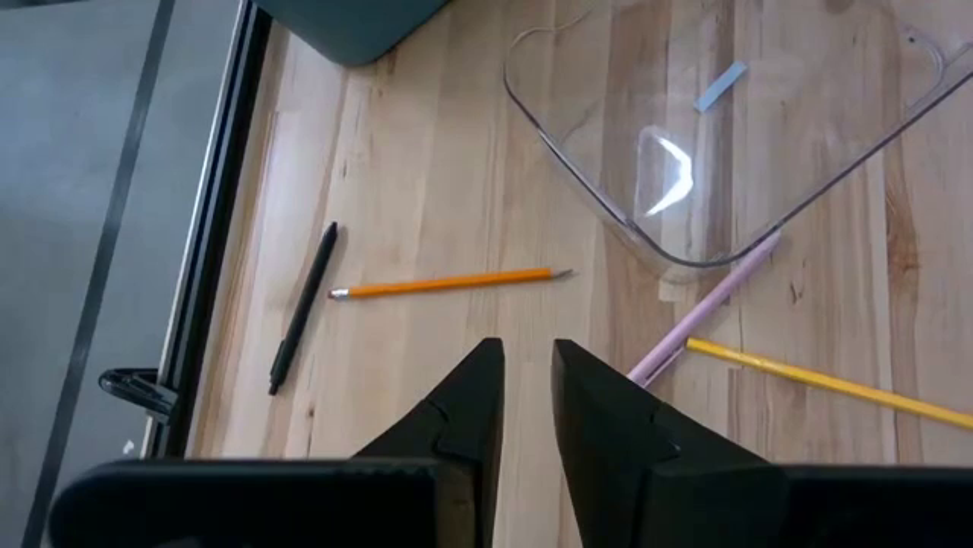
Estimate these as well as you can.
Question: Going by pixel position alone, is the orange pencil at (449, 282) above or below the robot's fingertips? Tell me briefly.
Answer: The orange pencil at (449, 282) appears above the robot's fingertips in the picture.

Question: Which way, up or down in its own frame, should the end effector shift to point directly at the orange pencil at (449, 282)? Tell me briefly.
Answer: It's down in the gripper's frame.

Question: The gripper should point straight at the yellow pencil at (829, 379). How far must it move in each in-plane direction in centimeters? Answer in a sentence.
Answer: The move is 19.3 centimetres to the right and 10.1 centimetres down.

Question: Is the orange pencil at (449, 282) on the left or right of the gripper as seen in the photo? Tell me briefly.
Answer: Looks like left.

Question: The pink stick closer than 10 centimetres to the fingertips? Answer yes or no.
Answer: No

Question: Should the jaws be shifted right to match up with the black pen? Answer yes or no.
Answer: No

